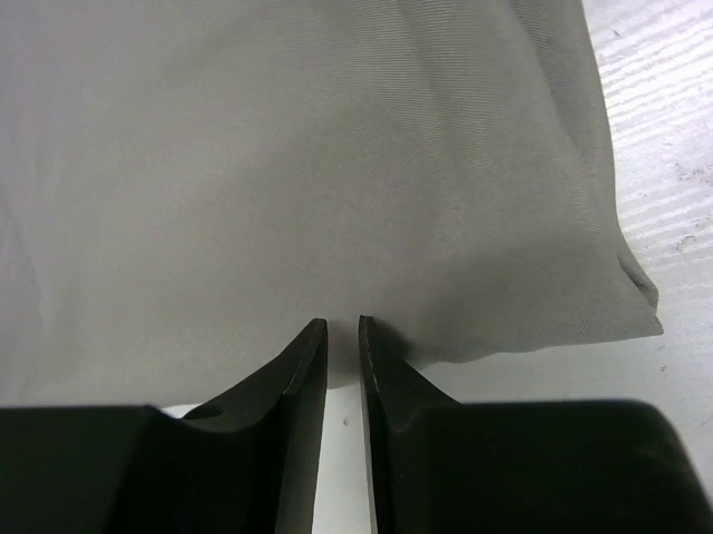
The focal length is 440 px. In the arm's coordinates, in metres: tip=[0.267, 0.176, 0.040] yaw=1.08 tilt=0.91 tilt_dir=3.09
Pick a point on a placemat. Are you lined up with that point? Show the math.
Placemat: at (334, 167)
Spot straight below the gripper: (356, 322)
Gap right in the picture ≈ -0.005 m
Gap up in the picture ≈ 0.054 m
Picture right, in the arm's axes = (cos(yaw), sin(yaw)) = (cos(1.08), sin(1.08)) = (0.471, 0.882)
Picture up, in the arm's axes = (-sin(yaw), cos(yaw)) = (-0.882, 0.471)
Move = gap right × picture right + gap up × picture up = -0.005 × (0.471, 0.882) + 0.054 × (-0.882, 0.471) = (-0.050, 0.021) m
Target = tip + move = (0.267, 0.176) + (-0.050, 0.021) = (0.217, 0.197) m
Length of the move = √((-0.050)² + 0.021²) = 0.054 m
Lined up (within 0.02 m)? 0.054 ≥ 0.02, so no
